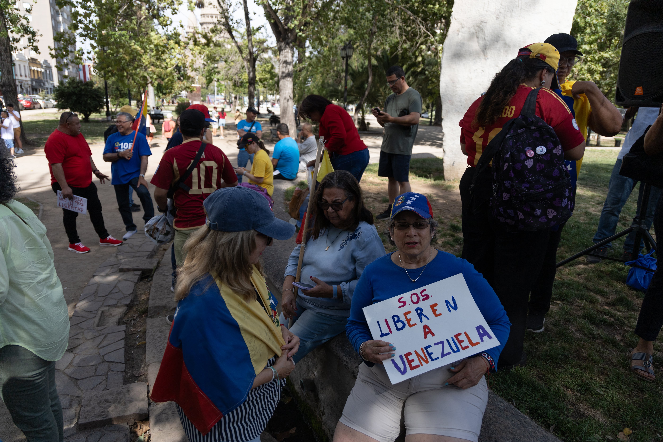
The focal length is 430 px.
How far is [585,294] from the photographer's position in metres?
4.03

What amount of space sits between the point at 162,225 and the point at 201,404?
2857 millimetres

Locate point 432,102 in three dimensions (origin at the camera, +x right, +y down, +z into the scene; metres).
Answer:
(5.76, -6.75, 24.20)

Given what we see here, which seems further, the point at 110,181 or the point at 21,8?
the point at 21,8

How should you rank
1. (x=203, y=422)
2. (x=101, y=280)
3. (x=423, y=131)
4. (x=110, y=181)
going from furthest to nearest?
(x=423, y=131)
(x=110, y=181)
(x=101, y=280)
(x=203, y=422)

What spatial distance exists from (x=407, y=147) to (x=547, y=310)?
10.9 ft

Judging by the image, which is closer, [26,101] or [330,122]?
[330,122]

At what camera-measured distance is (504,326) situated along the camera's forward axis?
6.79ft

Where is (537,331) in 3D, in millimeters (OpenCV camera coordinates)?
(1637, 881, 3385)

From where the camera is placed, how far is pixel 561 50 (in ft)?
9.98

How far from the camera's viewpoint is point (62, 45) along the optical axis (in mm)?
17047

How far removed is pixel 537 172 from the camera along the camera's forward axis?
231 cm

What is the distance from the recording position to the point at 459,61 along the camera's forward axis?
8680 mm

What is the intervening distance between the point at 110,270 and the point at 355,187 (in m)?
4.02

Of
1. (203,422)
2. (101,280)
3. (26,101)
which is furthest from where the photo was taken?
(26,101)

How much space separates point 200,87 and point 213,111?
2833 cm

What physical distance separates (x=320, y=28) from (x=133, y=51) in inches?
322

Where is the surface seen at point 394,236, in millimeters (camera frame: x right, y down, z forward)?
(334, 83, 2244)

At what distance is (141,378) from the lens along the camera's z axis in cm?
355

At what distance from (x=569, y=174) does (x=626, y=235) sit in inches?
143

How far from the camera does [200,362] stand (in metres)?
1.63

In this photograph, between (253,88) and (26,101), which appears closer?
(253,88)

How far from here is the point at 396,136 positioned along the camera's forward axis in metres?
6.11
